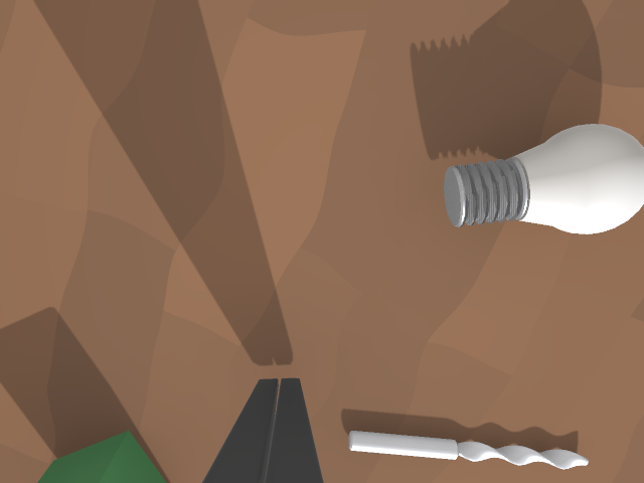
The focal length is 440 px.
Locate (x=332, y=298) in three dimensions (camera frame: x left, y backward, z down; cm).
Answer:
(-0.3, -14.3, 1.8)

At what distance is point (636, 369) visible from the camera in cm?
15.3

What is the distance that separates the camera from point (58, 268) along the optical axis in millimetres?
139

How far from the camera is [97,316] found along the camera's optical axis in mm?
144

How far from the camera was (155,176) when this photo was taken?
0.428ft

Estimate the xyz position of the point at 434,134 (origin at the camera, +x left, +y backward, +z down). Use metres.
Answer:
(-0.032, -0.127, -0.031)

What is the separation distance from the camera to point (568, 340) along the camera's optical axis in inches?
5.86

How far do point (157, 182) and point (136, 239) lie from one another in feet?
0.065

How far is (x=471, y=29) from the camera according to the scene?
11.9 centimetres

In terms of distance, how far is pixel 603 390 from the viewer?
0.509 ft

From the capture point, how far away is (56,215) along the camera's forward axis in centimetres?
13.4

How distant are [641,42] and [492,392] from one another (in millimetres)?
116
